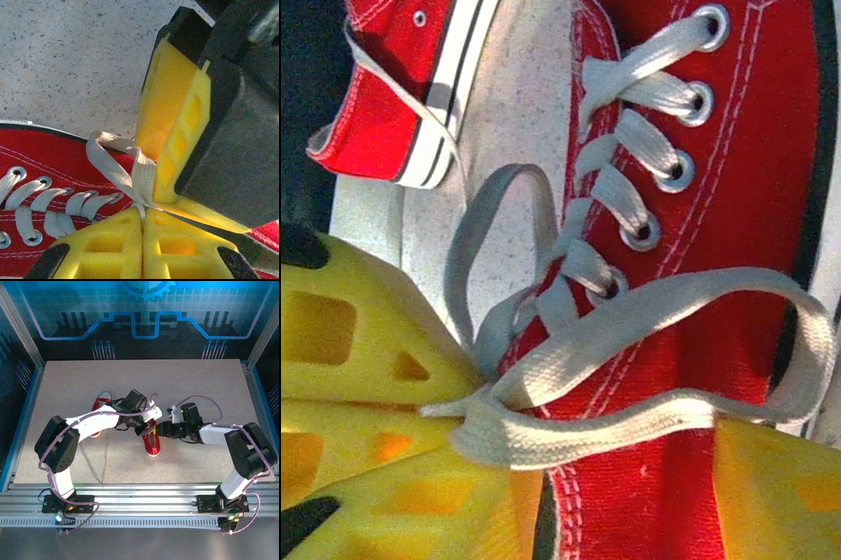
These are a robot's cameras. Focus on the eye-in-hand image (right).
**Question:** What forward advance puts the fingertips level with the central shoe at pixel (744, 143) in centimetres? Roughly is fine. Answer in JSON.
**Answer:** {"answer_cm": 4}

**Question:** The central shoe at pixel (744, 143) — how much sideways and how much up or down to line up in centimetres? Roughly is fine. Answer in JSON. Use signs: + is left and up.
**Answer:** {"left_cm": -2, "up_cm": 5}

